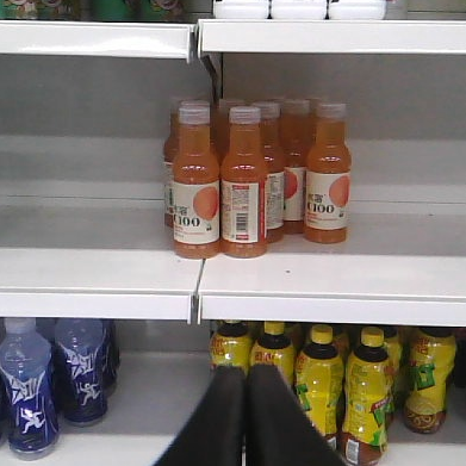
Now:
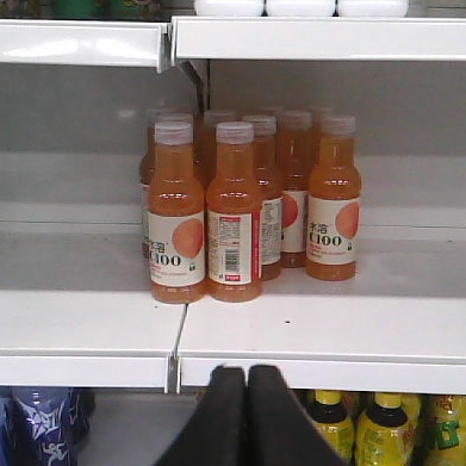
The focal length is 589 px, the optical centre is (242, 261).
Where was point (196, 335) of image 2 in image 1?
[212, 280]
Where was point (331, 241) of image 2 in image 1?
[326, 209]
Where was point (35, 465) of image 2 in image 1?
[72, 403]
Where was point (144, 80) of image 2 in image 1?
[170, 73]
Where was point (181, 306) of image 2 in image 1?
[200, 261]
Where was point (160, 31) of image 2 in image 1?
[188, 30]
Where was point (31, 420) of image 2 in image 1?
[71, 361]
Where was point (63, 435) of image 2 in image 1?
[97, 377]
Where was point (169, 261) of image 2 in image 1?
[190, 222]
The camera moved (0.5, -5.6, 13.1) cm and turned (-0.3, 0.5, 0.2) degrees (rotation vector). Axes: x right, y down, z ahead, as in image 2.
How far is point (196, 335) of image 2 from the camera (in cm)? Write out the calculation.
In image 1: (212, 280)
Lens distortion: small
Without the rotation = (212, 280) rotated by (0.3, -0.5, -0.2) degrees = (207, 277)
Parallax in y = 277 - 335 = -58 px
Pixels from centre = 277 - 261 = 16 px
Depth = (focal length * move down - pixels from centre * move ahead) / parallax = (589 * (-5.6) - 16 * 13.1) / (-58) = (-3298.4 - 209.6) / (-58) = -3508 / (-58) = 60.5 cm
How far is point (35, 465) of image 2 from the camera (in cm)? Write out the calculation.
In image 1: (72, 403)
Lens distortion: small
Without the rotation = (72, 403) rotated by (0.3, -0.5, -0.2) degrees = (67, 401)
Parallax in y = 401 - 465 = -64 px
Pixels from centre = 401 - 261 = 140 px
Depth = (focal length * move down - pixels from centre * move ahead) / parallax = (589 * (-5.6) - 140 * 13.1) / (-64) = (-3298.4 - 1834) / (-64) = -5132.4 / (-64) = 80.2 cm
